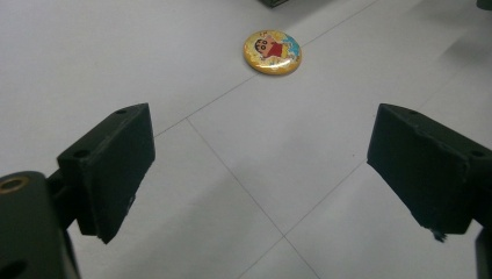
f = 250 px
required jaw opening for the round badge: 4 centimetres.
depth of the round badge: 18 centimetres.
